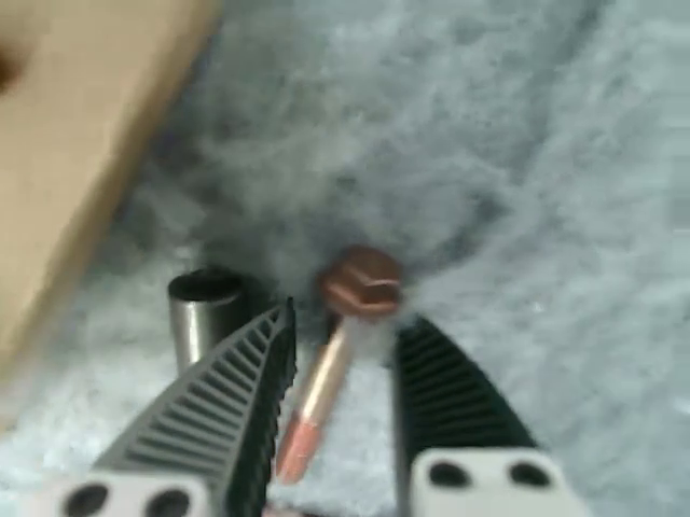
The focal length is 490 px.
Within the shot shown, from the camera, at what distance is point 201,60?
0.344 ft

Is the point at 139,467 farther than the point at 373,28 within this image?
No

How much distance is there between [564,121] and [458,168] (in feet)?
0.082

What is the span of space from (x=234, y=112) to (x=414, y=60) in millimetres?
41

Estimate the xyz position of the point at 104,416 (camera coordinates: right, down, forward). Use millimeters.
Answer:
(-70, 45, 142)

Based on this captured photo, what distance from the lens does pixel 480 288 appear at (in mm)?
126

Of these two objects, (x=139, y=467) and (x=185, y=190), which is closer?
(x=139, y=467)

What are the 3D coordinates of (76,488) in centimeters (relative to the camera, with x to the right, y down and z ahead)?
(-4.0, 3.4, 7.2)

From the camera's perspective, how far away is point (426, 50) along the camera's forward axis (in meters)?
0.104

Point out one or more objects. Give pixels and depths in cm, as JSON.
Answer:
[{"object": "dark sleeve", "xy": [203, 310], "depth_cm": 11.8}, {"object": "cardboard box", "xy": [76, 141], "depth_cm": 10.7}, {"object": "copper bolt", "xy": [336, 357], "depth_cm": 12.6}]

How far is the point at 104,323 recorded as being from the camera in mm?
130

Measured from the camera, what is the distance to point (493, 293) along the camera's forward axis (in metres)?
0.127

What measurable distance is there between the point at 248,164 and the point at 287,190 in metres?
0.011

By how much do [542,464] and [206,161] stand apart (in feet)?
0.301

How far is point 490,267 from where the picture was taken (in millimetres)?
124

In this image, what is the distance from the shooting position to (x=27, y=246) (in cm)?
11.6

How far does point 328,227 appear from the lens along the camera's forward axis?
0.393 feet

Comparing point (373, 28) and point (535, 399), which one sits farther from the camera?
point (535, 399)
